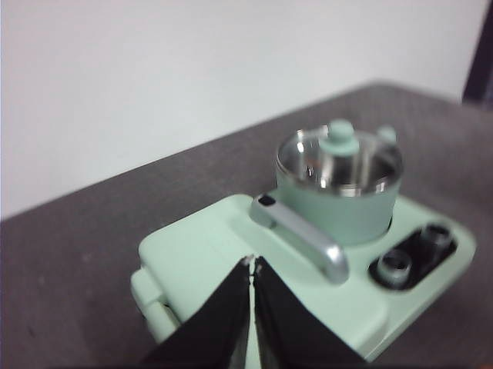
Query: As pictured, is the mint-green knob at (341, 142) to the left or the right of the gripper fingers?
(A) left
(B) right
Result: (B) right
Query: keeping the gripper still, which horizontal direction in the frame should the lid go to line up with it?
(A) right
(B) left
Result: (B) left
